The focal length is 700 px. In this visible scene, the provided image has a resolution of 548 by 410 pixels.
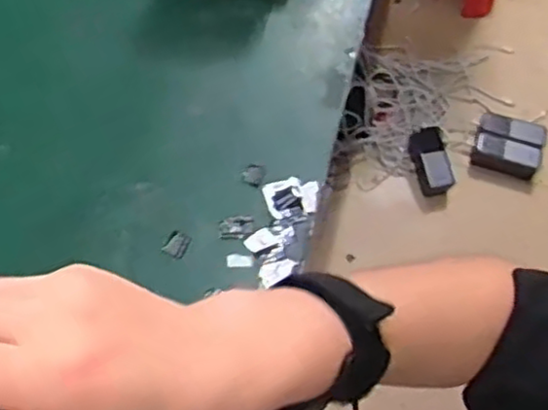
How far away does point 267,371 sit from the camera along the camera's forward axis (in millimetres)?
276

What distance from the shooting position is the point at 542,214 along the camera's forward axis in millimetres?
1423

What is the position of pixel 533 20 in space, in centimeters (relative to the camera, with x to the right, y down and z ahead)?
(57.3, -40.6, 152.3)

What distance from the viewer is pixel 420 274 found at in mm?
403

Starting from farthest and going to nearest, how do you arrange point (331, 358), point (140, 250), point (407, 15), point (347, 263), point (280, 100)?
point (407, 15) > point (347, 263) > point (280, 100) > point (140, 250) > point (331, 358)

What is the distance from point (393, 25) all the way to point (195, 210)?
1224 mm

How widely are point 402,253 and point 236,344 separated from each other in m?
1.15

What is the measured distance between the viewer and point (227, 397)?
25.5 centimetres

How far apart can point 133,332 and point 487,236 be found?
1.28 meters

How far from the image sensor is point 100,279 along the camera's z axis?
10.04 inches

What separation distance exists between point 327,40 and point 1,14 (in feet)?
0.89

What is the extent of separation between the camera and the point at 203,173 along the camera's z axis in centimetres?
52.6

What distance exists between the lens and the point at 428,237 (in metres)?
1.40

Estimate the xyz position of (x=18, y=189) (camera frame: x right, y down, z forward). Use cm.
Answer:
(-18.1, -1.1, 49.1)

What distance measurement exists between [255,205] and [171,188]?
0.06 meters

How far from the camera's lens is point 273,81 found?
0.58 metres

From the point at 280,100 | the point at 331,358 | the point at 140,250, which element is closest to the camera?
the point at 331,358

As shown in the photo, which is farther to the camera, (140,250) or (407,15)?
(407,15)

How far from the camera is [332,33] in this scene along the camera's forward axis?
60.1 cm

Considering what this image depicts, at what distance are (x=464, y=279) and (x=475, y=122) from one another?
1.13 metres

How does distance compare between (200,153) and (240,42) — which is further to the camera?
(240,42)

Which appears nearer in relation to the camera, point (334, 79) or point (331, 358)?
point (331, 358)

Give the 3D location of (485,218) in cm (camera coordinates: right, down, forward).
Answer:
(43.0, 2.6, 142.5)
